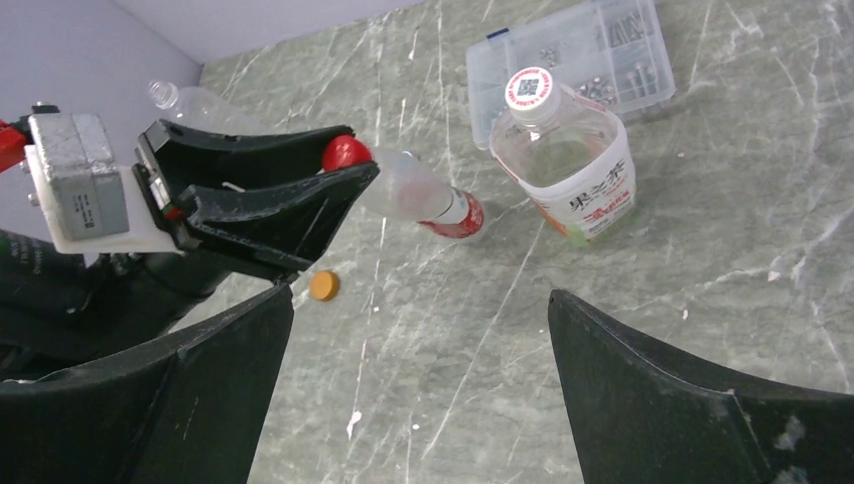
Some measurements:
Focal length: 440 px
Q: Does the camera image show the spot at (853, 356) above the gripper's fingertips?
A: Nope.
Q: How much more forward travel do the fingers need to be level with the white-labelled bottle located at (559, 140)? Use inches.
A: Roughly 5.7 inches ahead of the tips.
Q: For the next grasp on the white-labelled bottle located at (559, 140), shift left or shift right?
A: Easy: right.
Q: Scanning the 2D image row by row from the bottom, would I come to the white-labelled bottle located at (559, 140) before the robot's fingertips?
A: Nope.
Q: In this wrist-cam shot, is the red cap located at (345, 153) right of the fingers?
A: nope
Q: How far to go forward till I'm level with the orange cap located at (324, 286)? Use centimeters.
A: Around 23.8 centimeters forward.
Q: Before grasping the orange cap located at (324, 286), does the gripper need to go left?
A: yep
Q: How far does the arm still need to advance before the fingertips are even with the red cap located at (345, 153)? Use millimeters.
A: Roughly 149 millimeters ahead of the tips.
